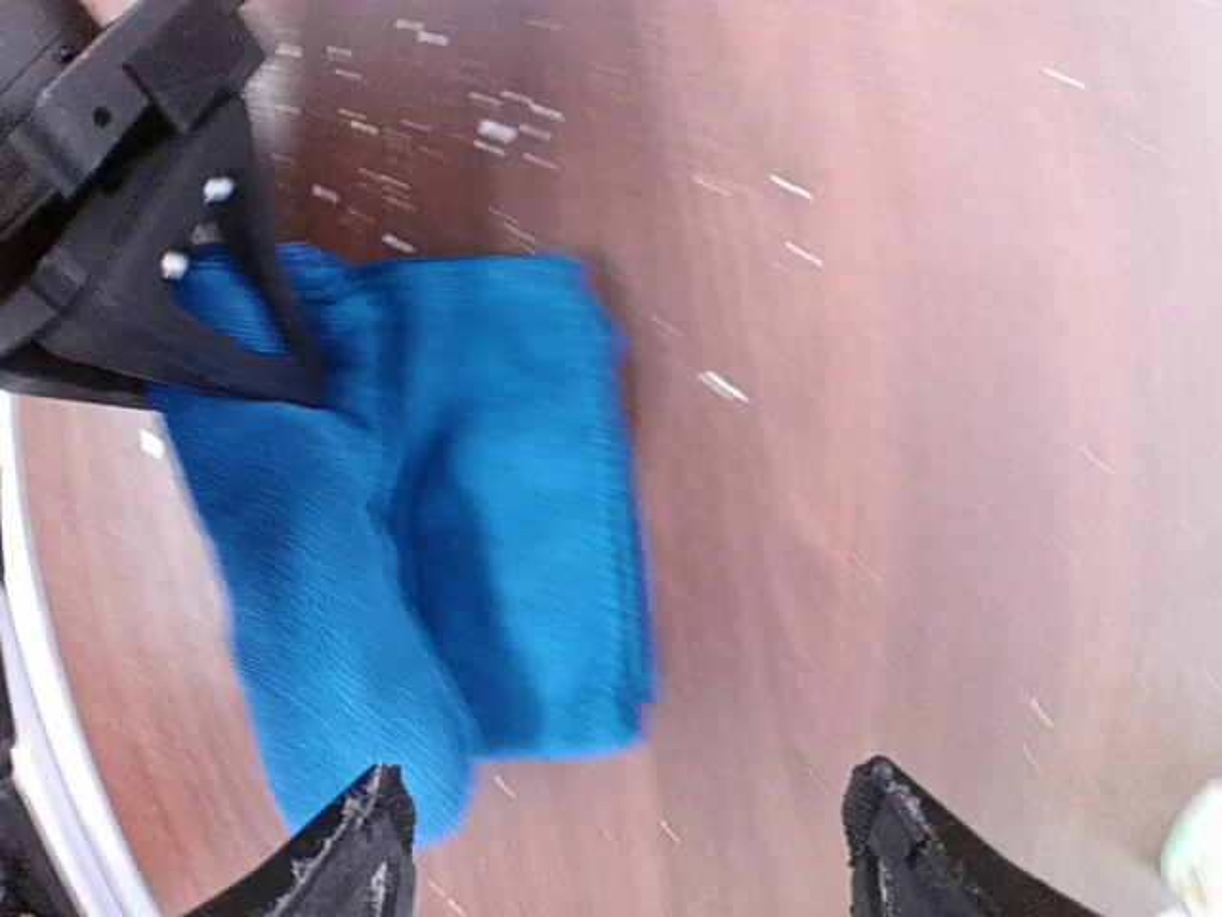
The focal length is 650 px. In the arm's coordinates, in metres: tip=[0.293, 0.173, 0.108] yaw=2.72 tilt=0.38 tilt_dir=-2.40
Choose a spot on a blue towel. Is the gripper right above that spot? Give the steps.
Blue towel: at (426, 535)
Going straight down, the gripper lands at: (580, 627)
Gap right in the image ≈ -0.041 m
Gap up in the image ≈ 0.029 m
Image right, in the arm's axes = (cos(yaw), sin(yaw)) = (cos(2.72), sin(2.72)) = (-0.912, 0.409)
Image up, in the arm's axes = (-sin(yaw), cos(yaw)) = (-0.409, -0.912)
Move = gap right × image right + gap up × image up = -0.041 × (-0.912, 0.409) + 0.029 × (-0.409, -0.912) = (0.026, -0.043) m
Goal = tip + move = (0.293, 0.173) + (0.026, -0.043) = (0.319, 0.130) m
Length of the move = √(0.026² + (-0.043)²) = 0.050 m
Lined up (within 0.02 m)? 0.050 ≥ 0.02, so no
